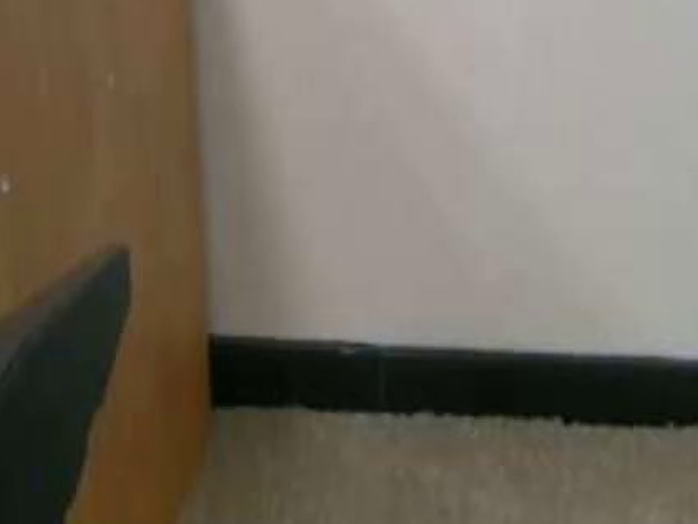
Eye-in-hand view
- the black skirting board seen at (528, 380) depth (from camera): 0.75 m
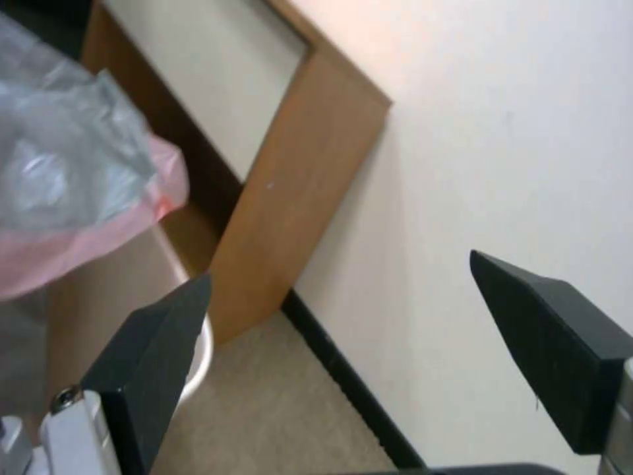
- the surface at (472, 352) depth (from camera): 0.62 m
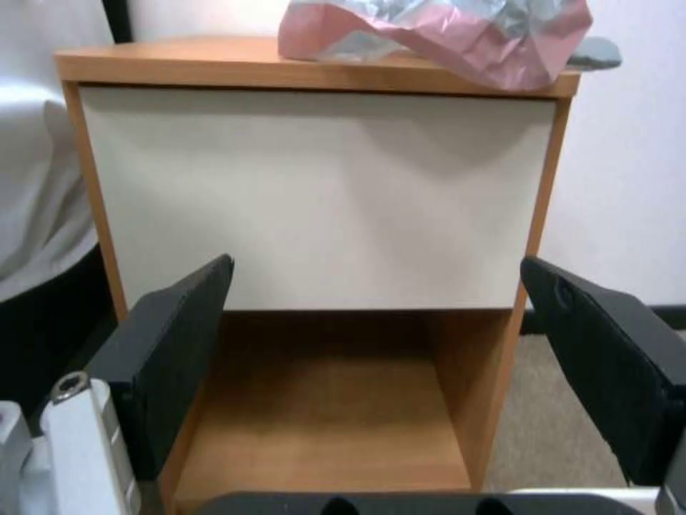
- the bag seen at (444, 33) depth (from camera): 0.20 m
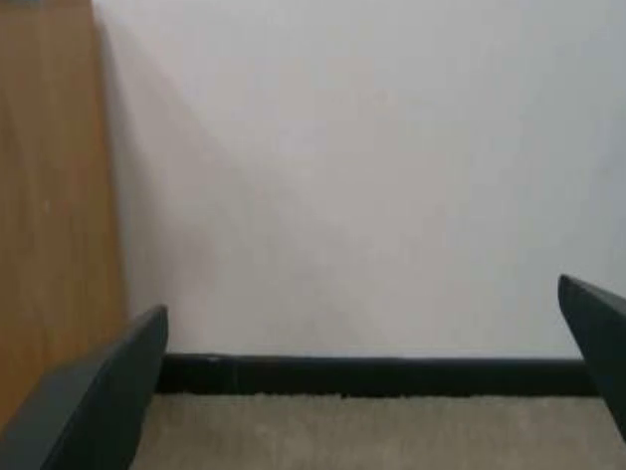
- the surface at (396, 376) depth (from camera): 0.78 m
